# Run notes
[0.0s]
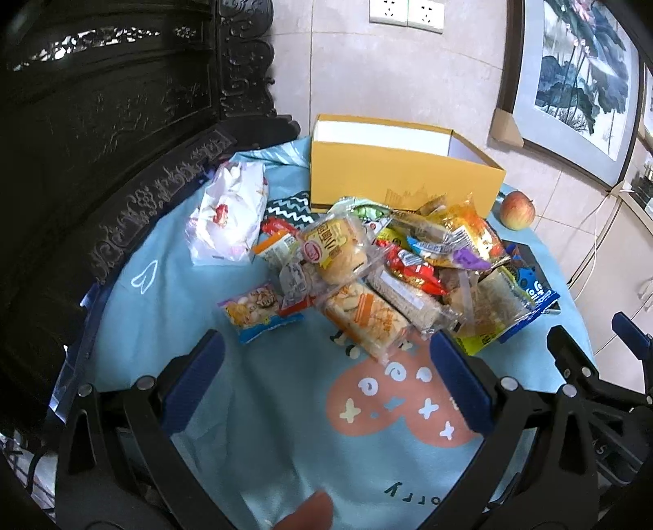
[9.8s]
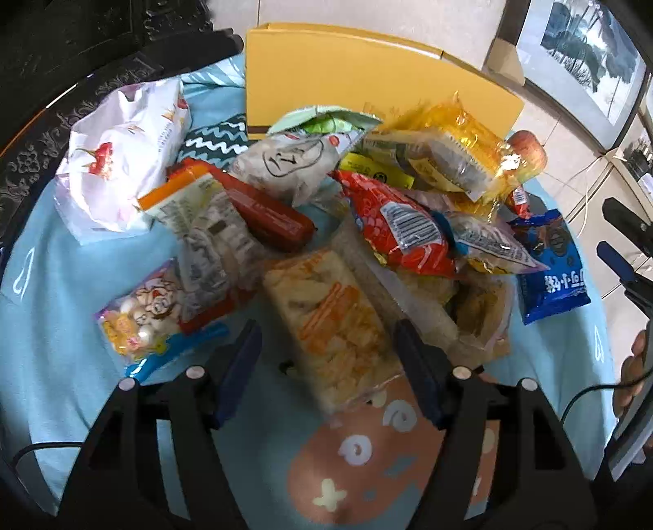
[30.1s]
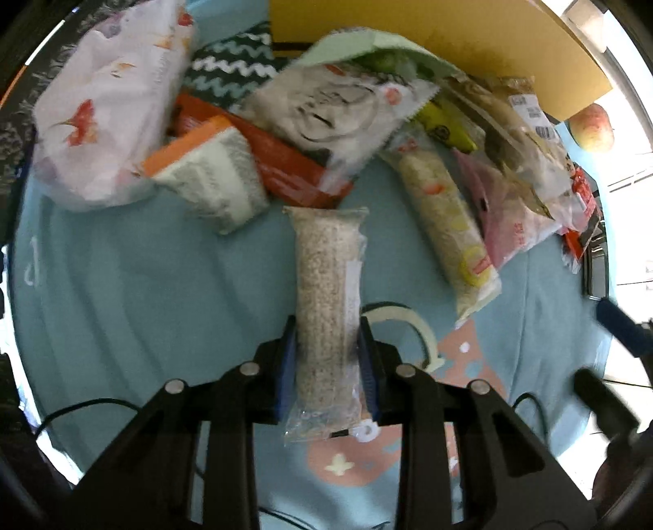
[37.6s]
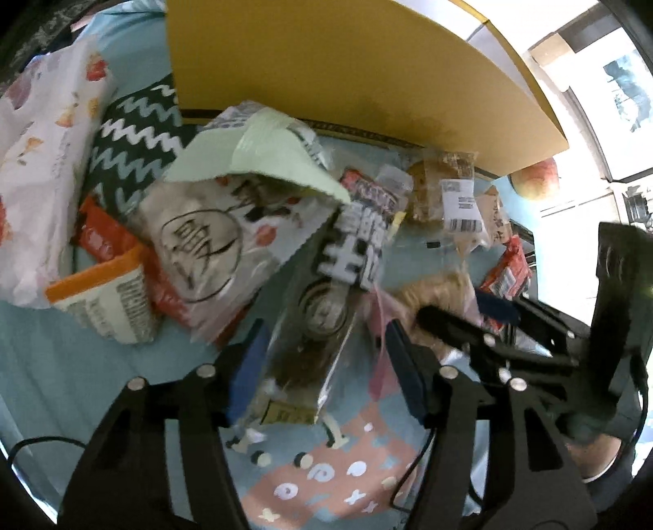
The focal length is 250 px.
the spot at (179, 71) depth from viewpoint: 9.3 centimetres.
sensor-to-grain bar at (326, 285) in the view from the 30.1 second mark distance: 10.8 centimetres.
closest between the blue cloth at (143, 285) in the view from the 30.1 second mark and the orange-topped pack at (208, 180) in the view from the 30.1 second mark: The orange-topped pack.
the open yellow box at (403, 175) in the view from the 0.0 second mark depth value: 34.6 centimetres.
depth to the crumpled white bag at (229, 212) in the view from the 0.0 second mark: 31.0 centimetres.
